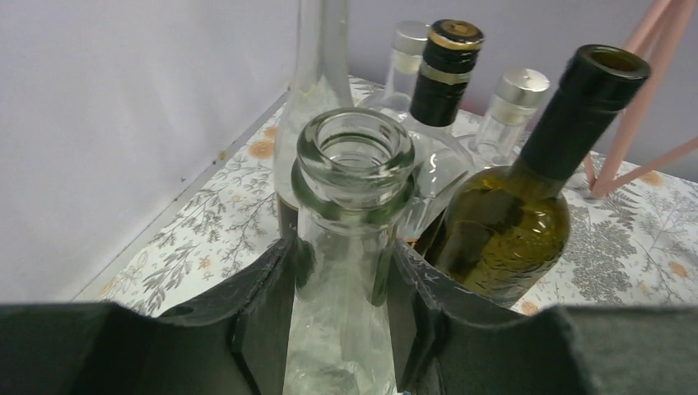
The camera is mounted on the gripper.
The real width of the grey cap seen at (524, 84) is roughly three centimetres.
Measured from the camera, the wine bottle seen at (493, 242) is twenty-one centimetres away.
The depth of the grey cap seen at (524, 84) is twenty-four centimetres.
